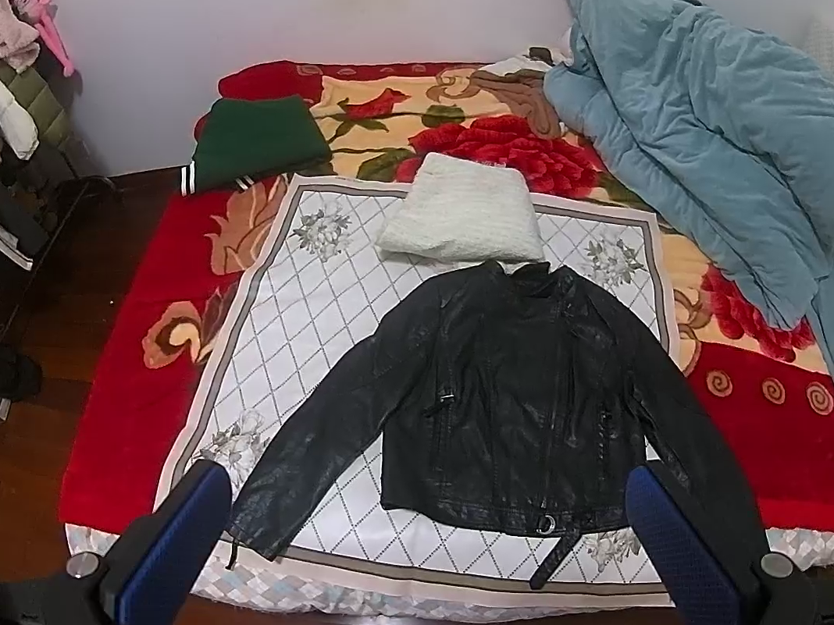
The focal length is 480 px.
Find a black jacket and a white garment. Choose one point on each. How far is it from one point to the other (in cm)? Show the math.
Black jacket: pixel (515, 397), depth ≈ 77.3 cm
White garment: pixel (463, 210), depth ≈ 90.9 cm
Difference in the image plane ≈ 34.8 cm
Depth difference = 90.9 - 77.3 = 13.6 cm
Straight-line distance = √(difference in the image plane² + depth difference²) = √(34.8² + 13.6²) = 37.4 cm
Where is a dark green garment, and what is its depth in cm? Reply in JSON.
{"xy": [251, 140], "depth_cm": 108.4}
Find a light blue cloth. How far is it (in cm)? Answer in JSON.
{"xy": [724, 126], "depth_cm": 87.4}
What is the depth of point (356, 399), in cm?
75.9
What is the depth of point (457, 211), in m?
0.91
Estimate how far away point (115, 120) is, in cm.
153.2
